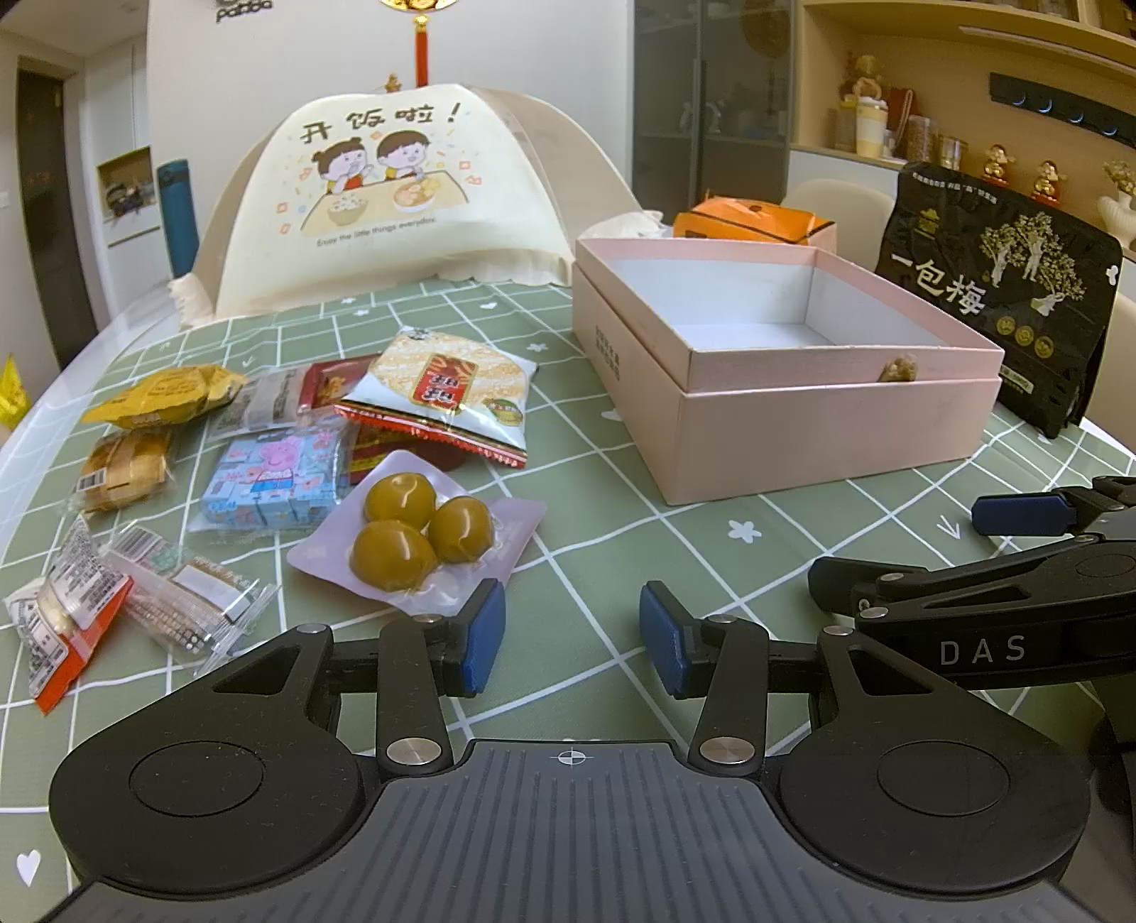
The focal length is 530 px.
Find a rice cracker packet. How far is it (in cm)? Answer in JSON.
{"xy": [432, 385], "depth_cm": 23.5}
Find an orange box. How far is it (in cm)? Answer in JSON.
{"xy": [723, 219], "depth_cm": 45.5}
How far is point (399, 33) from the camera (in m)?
1.29
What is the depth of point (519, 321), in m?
0.38
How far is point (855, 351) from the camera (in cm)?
18.8
